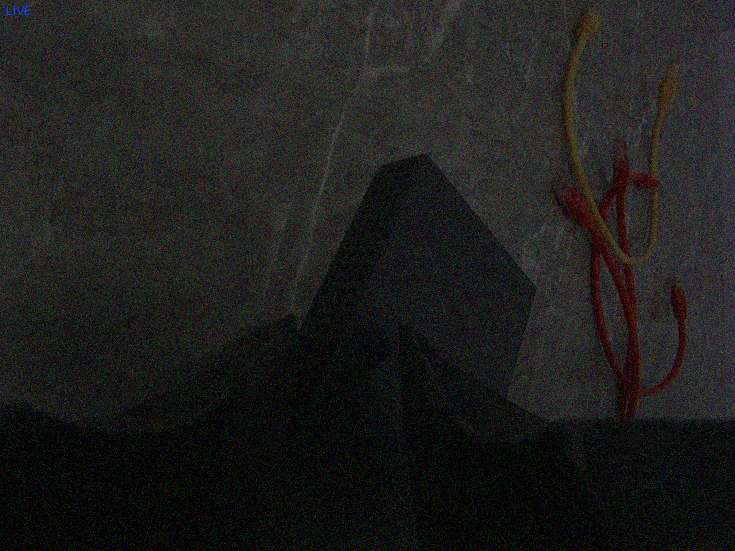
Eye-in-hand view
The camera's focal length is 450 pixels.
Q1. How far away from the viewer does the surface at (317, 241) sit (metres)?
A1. ~0.166 meters

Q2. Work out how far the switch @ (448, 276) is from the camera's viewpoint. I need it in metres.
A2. ~0.175 meters

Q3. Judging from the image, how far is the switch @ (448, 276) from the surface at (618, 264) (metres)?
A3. ~0.257 meters

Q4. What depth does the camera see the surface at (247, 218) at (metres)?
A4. ~0.148 meters

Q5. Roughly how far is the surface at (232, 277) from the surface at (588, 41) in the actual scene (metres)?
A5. ~0.343 meters

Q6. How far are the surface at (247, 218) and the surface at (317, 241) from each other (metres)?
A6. ~0.029 meters

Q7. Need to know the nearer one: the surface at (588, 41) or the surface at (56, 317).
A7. the surface at (56, 317)

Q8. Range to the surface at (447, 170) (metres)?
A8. ~0.219 meters

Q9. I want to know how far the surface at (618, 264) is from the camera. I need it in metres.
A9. ~0.364 meters

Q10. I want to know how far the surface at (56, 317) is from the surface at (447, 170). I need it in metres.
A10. ~0.171 meters

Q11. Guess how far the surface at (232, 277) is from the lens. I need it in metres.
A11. ~0.143 meters

